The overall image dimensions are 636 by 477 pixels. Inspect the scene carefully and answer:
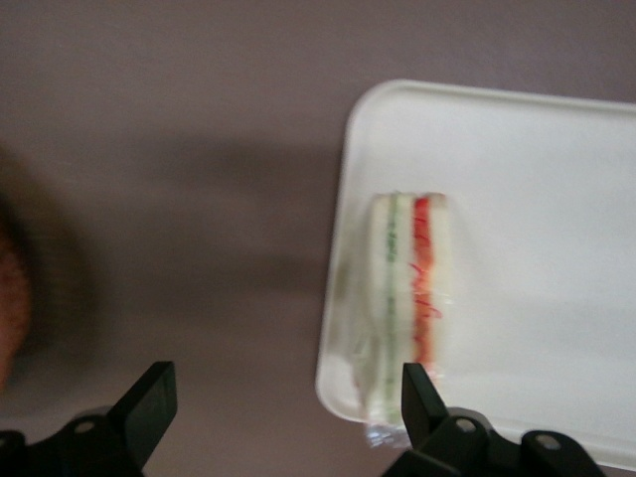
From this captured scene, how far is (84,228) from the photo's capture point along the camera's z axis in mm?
314

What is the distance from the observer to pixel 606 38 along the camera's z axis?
234 millimetres

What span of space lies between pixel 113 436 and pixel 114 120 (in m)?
0.253

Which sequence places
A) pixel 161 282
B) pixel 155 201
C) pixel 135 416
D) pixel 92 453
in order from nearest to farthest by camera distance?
pixel 92 453
pixel 135 416
pixel 155 201
pixel 161 282

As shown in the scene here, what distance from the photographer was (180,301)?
32.4 cm

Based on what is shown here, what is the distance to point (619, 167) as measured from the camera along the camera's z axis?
25.3 centimetres

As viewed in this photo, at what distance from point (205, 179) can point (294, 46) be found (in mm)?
113

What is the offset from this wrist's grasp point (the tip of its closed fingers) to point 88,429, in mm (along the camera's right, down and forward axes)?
(-49, -3, -62)

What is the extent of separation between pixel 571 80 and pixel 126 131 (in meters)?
0.307

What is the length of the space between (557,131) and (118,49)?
12.00 inches

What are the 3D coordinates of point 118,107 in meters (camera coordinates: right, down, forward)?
(-0.148, -0.100, 0.282)

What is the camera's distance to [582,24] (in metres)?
0.233

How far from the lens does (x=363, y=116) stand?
0.860 ft

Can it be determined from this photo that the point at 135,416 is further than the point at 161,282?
No

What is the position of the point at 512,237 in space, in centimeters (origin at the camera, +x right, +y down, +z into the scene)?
(13.7, -0.5, 27.5)

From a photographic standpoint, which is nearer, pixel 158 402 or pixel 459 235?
pixel 158 402

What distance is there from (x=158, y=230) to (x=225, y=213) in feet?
0.192

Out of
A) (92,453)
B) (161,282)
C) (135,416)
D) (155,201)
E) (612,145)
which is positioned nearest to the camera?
(92,453)

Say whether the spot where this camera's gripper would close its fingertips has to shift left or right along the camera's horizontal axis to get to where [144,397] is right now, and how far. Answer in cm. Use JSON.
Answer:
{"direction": "left", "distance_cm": 4.3}

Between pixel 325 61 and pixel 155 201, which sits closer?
pixel 325 61

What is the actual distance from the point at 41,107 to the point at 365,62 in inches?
9.57

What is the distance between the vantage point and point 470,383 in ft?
1.025

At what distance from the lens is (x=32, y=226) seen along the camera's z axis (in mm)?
319

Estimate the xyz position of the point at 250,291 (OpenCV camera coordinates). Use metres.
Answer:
(-0.057, 0.039, 0.313)

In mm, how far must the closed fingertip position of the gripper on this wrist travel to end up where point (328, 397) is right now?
188

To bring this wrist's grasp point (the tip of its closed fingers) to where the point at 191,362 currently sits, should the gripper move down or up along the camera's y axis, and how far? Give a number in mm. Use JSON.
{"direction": "down", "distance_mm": 53}

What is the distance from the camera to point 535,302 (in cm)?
28.6
